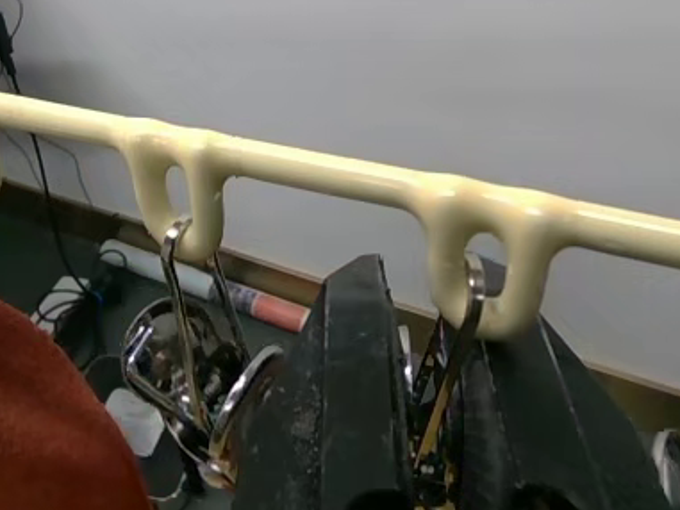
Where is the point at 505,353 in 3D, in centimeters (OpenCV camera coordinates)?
(1.8, 1.0, 7.5)

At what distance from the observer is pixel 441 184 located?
7.6 centimetres

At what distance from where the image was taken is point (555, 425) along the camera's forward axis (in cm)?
6.7

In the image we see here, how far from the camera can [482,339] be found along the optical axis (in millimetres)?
78

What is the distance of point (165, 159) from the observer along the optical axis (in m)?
0.09

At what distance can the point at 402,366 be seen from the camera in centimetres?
7.2

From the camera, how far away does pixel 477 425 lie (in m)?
0.07

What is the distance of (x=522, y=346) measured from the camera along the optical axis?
7.6 centimetres

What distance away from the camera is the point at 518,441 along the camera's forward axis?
65 millimetres

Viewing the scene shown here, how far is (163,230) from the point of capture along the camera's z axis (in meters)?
0.10
